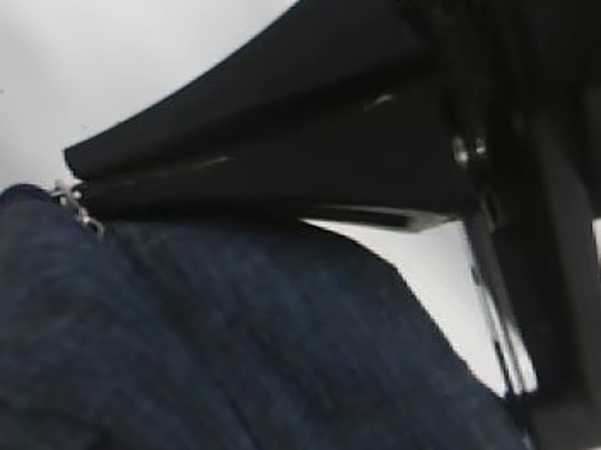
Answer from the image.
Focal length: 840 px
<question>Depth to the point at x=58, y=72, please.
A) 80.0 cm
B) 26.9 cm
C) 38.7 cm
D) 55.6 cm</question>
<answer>C</answer>
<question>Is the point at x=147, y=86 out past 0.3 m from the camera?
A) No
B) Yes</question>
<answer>B</answer>
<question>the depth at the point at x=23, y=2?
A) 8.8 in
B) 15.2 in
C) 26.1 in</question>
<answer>B</answer>
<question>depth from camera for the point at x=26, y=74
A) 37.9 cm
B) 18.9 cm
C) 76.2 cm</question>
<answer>A</answer>
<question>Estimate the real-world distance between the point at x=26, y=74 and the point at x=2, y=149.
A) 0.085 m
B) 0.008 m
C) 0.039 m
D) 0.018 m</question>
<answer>C</answer>
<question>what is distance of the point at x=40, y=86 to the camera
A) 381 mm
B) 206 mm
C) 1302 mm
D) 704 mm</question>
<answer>A</answer>
